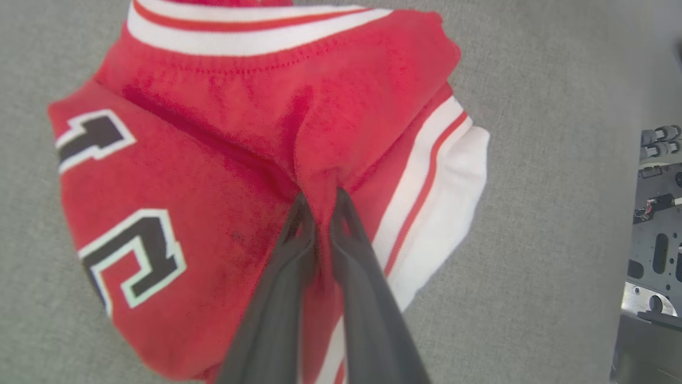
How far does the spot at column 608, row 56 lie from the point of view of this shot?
20.5 centimeters.
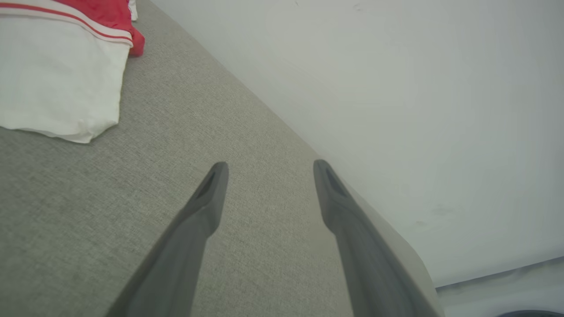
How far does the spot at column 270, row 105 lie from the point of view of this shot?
64.6 centimeters.
